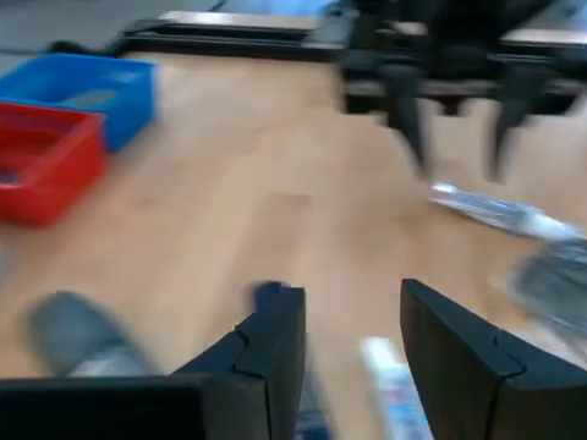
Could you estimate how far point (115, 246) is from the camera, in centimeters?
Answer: 32.9 centimeters.
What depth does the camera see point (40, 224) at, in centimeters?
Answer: 34.5 centimeters.
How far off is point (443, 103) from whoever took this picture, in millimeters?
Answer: 302 millimeters.
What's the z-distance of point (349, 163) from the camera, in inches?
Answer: 15.4 inches.
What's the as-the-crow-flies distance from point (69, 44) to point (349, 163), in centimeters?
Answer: 42.2 centimeters.
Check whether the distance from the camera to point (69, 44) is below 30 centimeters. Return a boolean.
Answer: False
